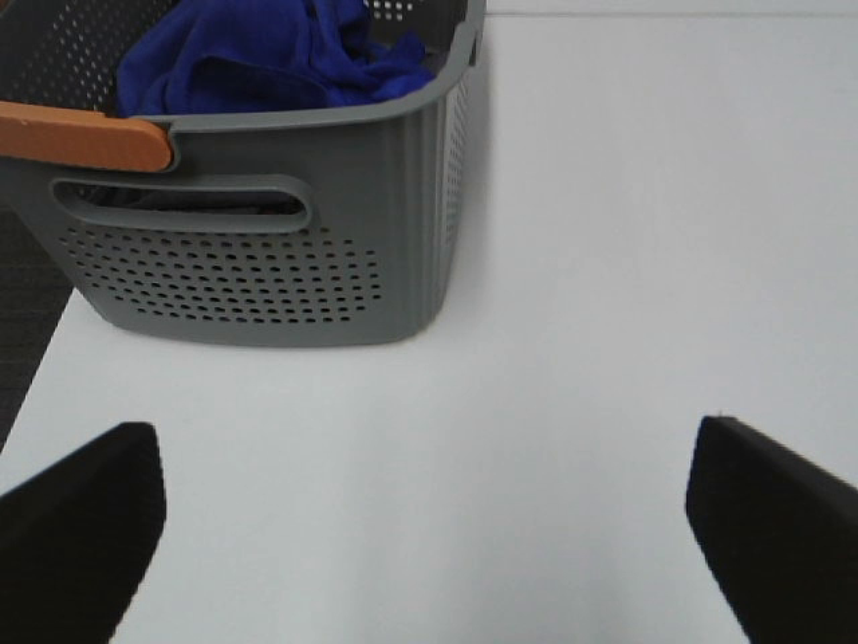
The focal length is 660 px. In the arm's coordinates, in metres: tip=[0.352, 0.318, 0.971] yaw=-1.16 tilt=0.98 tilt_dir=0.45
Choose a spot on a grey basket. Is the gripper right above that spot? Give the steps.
Grey basket: at (268, 255)
Going straight down, the gripper lands: below the image
Error right in the image ≈ -0.086 m
Error up in the image ≈ 0.171 m
Image right, in the arm's axes = (cos(yaw), sin(yaw)) = (cos(-1.16), sin(-1.16)) = (0.399, -0.917)
Image up, in the arm's axes = (-sin(yaw), cos(yaw)) = (0.917, 0.399)
Move = error right × image right + error up × image up = -0.086 × (0.399, -0.917) + 0.171 × (0.917, 0.399) = (0.122, 0.147) m
Target = tip + move = (0.352, 0.318) + (0.122, 0.147) = (0.474, 0.465) m
Length of the move = √(0.122² + 0.147²) = 0.191 m
Lined up (within 0.02 m)? 0.191 ≥ 0.02, so no
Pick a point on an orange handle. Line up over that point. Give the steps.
Orange handle: at (81, 140)
Going straight down, the gripper lands: below the image
Error right in the image ≈ -0.142 m
Error up in the image ≈ 0.162 m
Image right, in the arm's axes = (cos(yaw), sin(yaw)) = (cos(-1.16), sin(-1.16)) = (0.399, -0.917)
Image up, in the arm's axes = (-sin(yaw), cos(yaw)) = (0.917, 0.399)
Move = error right × image right + error up × image up = -0.142 × (0.399, -0.917) + 0.162 × (0.917, 0.399) = (0.092, 0.195) m
Target = tip + move = (0.352, 0.318) + (0.092, 0.195) = (0.444, 0.513) m
Length of the move = √(0.092² + 0.195²) = 0.216 m
Lined up to begin with (within 0.02 m)? 0.216 ≥ 0.02, so no
